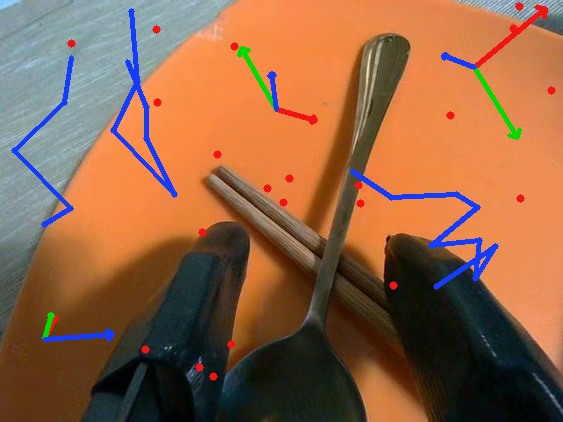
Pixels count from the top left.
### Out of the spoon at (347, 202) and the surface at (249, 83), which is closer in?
spoon at (347, 202)

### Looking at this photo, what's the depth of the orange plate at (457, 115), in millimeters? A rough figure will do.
131

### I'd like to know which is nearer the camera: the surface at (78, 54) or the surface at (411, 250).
surface at (411, 250)

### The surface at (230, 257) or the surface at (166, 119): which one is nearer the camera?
surface at (230, 257)

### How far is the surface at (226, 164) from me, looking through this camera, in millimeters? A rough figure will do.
129

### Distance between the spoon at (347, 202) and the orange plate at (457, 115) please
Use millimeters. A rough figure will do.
56

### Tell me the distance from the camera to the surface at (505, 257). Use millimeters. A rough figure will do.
107

